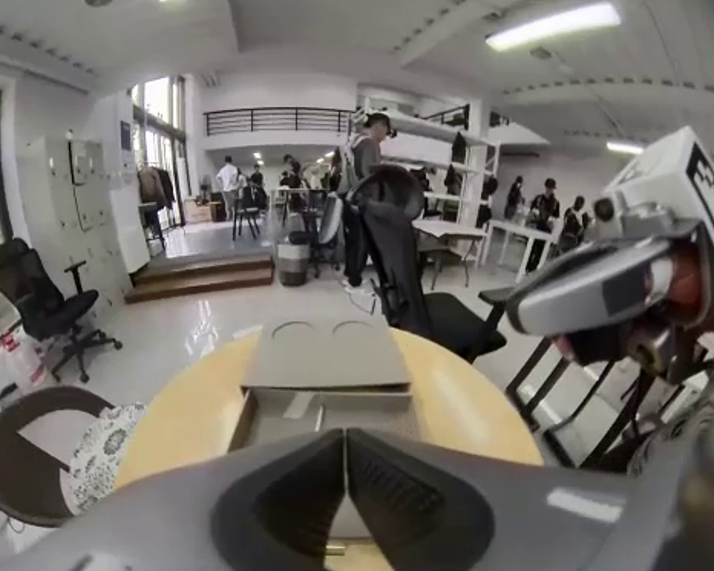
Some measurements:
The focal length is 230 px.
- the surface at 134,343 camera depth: 1.37 m.
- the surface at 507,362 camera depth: 1.56 m.
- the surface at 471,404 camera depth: 0.33 m.
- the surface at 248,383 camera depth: 0.27 m.
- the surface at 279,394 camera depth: 0.28 m.
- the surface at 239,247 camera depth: 3.09 m.
